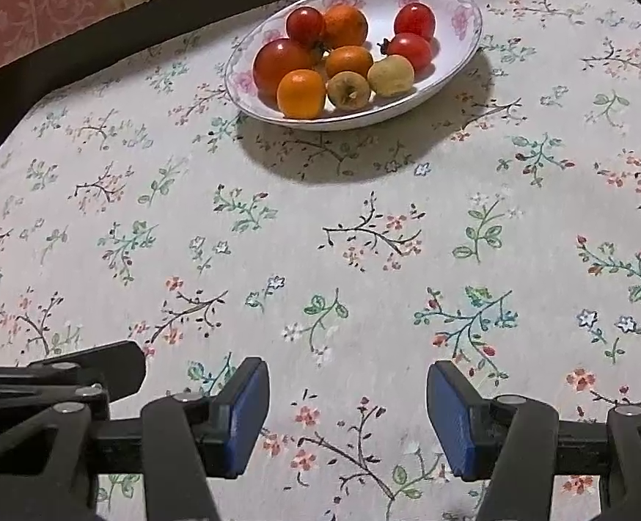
- How much distance lies between pixel (295, 386) and pixel (290, 409), point to point, in centimeters? Return JSON.
- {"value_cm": 1.1}
- How much distance lies between pixel (638, 144) and pixel (620, 23), point to point, in centimeters? Return JSON.
- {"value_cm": 13.3}
- How much distance lies between pixel (430, 238) and pixel (603, 367), point to point, in centimeters? Return JSON.
- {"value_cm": 10.8}
- depth of pixel (430, 238)
(Unit: centimeters) Return JSON.
- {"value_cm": 27.3}
- is pixel (620, 23) behind pixel (638, 144) depth-wise
Return JSON.
- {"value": true}
